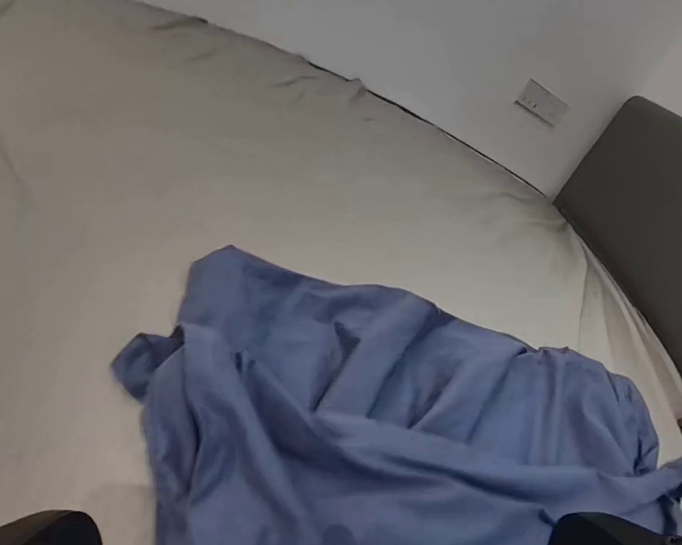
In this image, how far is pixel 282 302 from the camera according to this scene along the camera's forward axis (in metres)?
0.31

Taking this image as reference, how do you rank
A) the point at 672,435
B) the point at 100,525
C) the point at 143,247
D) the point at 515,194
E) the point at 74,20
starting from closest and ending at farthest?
the point at 100,525 < the point at 143,247 < the point at 672,435 < the point at 74,20 < the point at 515,194

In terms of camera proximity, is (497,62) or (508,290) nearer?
(508,290)

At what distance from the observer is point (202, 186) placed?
40.3cm

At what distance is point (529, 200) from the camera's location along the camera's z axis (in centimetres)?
109.5

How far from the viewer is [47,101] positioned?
397mm

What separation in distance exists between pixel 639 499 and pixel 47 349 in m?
0.49

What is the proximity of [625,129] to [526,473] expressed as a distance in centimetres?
129.0

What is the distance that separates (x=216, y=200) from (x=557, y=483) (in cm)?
40.2

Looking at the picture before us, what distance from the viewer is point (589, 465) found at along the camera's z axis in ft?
1.05

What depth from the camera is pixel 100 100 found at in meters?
0.45

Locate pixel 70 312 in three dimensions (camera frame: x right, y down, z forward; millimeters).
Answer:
(-175, 22, 228)

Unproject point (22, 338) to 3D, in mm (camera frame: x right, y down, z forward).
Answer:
(-192, 35, 197)

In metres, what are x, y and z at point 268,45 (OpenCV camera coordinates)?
(-0.204, -0.669, 1.083)

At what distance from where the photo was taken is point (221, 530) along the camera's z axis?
0.17m

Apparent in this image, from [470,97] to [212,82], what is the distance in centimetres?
85.2

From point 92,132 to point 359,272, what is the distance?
332 millimetres

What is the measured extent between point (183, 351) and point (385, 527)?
151 mm

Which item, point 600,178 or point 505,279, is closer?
point 505,279

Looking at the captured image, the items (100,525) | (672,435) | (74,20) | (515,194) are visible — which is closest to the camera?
(100,525)

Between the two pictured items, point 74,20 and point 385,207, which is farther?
point 74,20

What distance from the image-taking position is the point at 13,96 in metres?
0.37

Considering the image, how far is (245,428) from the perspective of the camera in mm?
202
